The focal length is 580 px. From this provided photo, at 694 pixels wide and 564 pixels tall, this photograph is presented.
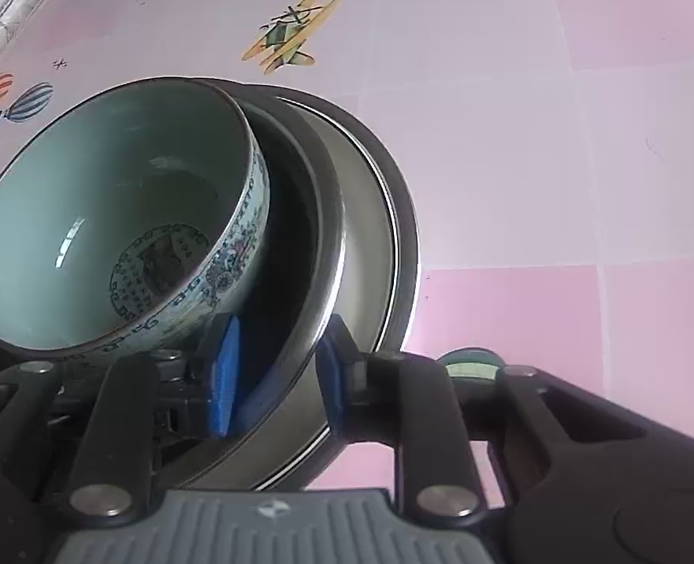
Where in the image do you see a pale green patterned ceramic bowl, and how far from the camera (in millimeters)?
(116, 222), 227 millimeters

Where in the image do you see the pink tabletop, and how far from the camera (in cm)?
[621,104], 23.1 cm

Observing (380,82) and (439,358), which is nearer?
(439,358)

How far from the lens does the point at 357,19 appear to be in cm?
31.1

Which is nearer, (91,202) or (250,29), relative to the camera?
(91,202)

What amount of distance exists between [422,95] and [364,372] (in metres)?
0.194

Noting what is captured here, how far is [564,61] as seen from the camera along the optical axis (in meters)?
0.253

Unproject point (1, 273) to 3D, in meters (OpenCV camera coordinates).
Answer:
(-0.122, 0.001, 0.185)

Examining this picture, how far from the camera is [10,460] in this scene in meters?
0.061

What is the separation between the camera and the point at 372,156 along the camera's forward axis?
19.3 cm

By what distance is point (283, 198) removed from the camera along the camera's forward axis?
0.181 meters

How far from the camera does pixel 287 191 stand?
18.3 centimetres

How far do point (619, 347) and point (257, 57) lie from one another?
0.248 metres

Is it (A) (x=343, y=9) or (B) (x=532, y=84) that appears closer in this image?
(B) (x=532, y=84)

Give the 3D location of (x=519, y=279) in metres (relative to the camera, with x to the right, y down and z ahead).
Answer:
(0.062, 0.000, 0.207)

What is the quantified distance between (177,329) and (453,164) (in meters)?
0.145

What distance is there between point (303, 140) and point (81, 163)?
99mm

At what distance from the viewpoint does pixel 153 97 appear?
0.203 meters

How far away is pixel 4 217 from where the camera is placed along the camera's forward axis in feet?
0.653
